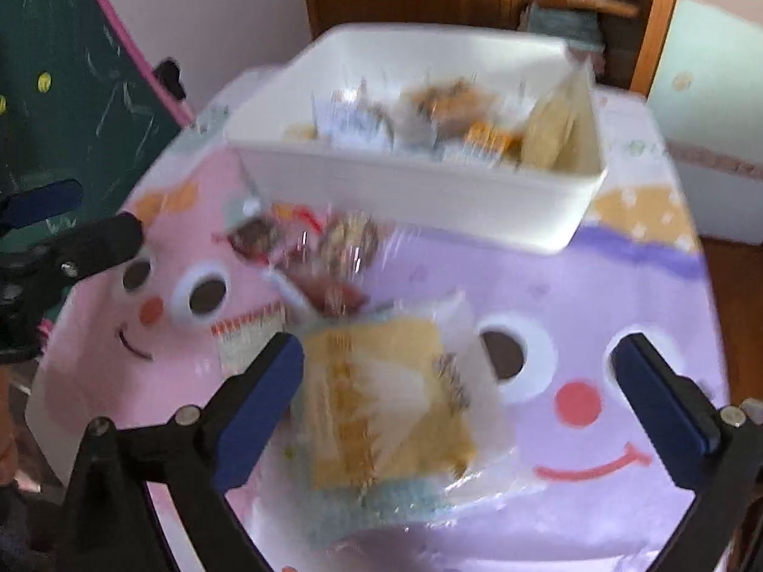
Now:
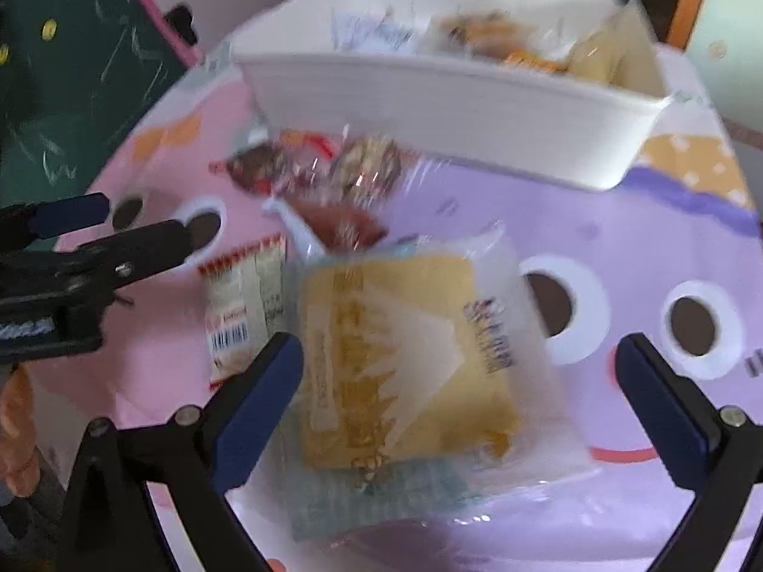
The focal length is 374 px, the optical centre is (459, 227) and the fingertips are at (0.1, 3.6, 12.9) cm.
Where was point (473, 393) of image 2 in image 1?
[440, 428]
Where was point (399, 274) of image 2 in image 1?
[379, 337]
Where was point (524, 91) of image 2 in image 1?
[478, 182]
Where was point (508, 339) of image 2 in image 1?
[467, 386]
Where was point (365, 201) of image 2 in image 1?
[349, 273]
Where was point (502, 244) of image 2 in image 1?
[462, 308]
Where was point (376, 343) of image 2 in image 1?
[363, 392]
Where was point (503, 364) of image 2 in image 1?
[463, 405]
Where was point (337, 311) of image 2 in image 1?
[332, 367]
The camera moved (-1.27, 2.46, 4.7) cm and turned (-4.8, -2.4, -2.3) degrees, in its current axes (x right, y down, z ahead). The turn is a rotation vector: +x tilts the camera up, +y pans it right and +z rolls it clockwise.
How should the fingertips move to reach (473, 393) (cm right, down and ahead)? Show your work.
Match in image 1: (440, 428)
Lens distortion: too large to triangulate
Depth by eye ≈ 13.7 cm
Right of the camera ≈ 0.6 cm
Down from the camera ≈ 6.6 cm
Offset = (right, down, depth) − fingertips = (0.6, 6.6, 13.7) − (0.1, 3.6, 12.9) = (0.5, 3.0, 0.8) cm
Between the fingers? no
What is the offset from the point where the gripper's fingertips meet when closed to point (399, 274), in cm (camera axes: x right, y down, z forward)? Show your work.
Match in image 1: (379, 337)
Lens distortion: too large to triangulate
Depth by eye ≈ 17.8 cm
Right of the camera = (x − centre x) × depth / focal length = (399 − 459) × 17.8 / 374 = -2.9 cm
Down from the camera = (y − centre y) × depth / focal length = (274 − 227) × 17.8 / 374 = 2.2 cm
Offset = (right, down, depth) − fingertips = (-2.9, 2.2, 17.8) − (0.1, 3.6, 12.9) = (-3.0, -1.4, 4.9) cm
Between the fingers? no
